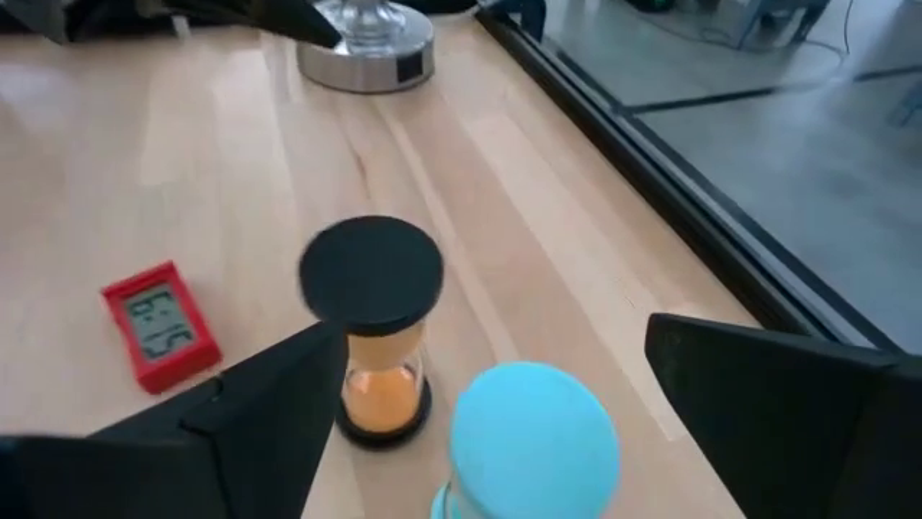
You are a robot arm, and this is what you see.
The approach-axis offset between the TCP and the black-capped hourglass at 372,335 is 0.029 m.
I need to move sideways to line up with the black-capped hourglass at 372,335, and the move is 0.037 m left.
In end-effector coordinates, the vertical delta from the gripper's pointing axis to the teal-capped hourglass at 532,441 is 0.030 m down.
